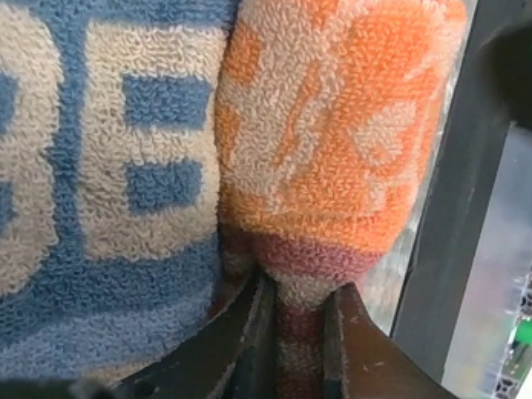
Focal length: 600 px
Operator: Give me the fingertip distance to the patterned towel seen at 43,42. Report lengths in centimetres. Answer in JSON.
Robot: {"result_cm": 8.4}
